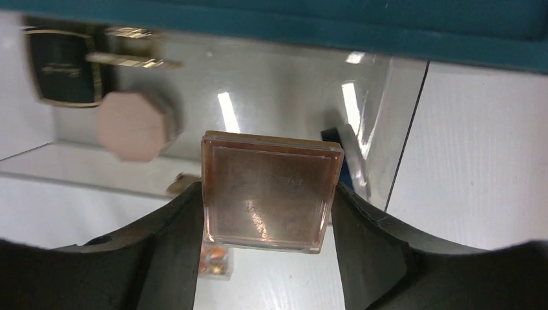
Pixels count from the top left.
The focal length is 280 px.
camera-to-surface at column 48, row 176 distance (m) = 0.306
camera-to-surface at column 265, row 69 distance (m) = 0.255
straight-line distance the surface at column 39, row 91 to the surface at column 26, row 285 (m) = 0.282
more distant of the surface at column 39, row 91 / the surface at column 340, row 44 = surface at column 39, row 91
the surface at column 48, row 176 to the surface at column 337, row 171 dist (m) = 0.326
